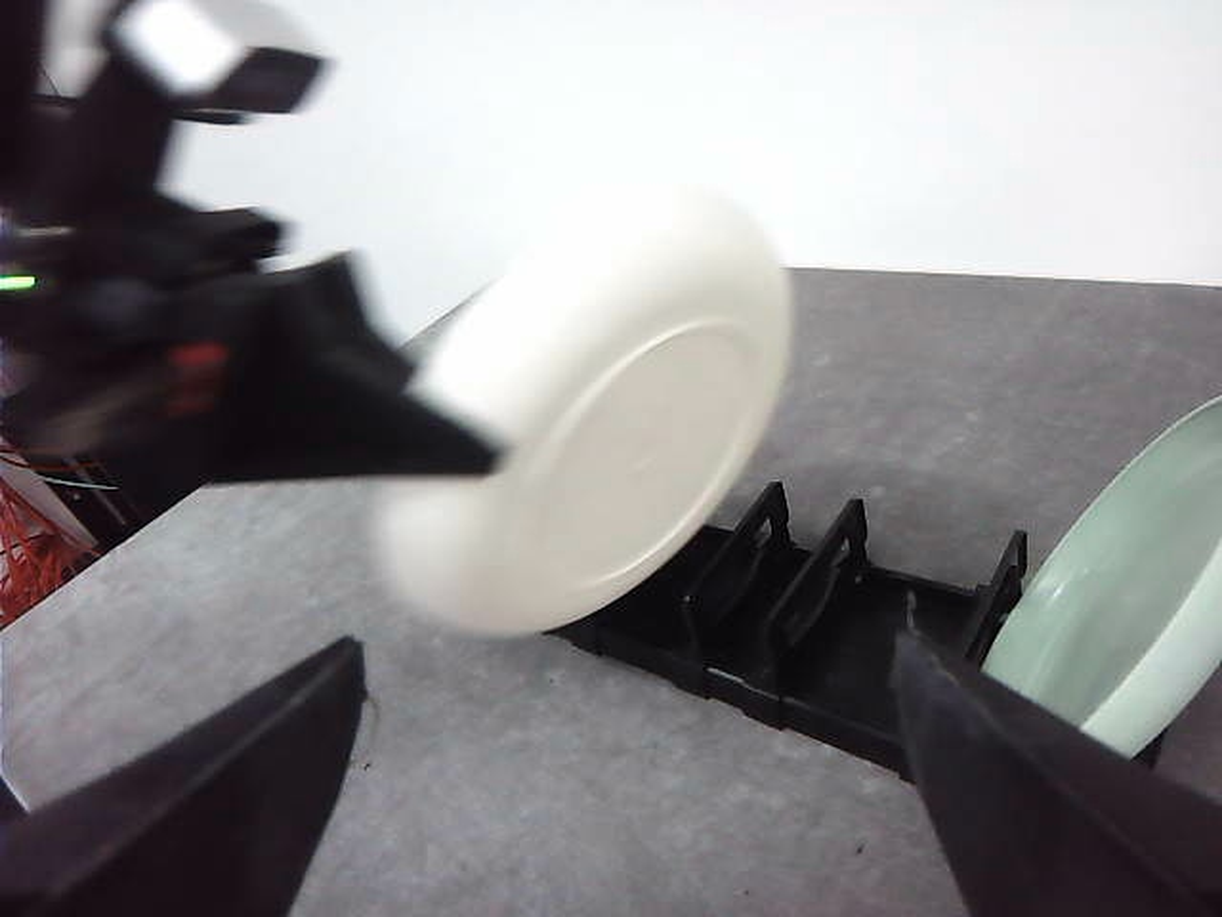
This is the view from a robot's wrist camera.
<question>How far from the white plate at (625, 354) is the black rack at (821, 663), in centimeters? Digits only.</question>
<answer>25.8</answer>
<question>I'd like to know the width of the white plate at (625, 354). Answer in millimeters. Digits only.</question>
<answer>194</answer>
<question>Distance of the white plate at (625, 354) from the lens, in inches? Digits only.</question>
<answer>12.0</answer>
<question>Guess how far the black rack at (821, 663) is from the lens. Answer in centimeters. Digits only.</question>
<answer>48.3</answer>
